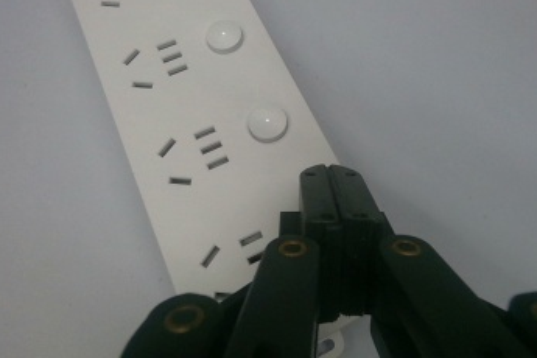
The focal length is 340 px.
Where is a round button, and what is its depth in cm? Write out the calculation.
Location: (266, 123)
Opposite edges: (248, 124), (287, 124)
Size in the image = 287 - 248 = 39 px
True size ~ 1.4 cm
Depth = focal length * true size / size in the image = 340 * 1.4 / 39 = 12.2 cm
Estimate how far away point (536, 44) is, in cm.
17.2
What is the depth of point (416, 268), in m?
0.064
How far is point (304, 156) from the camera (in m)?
0.115
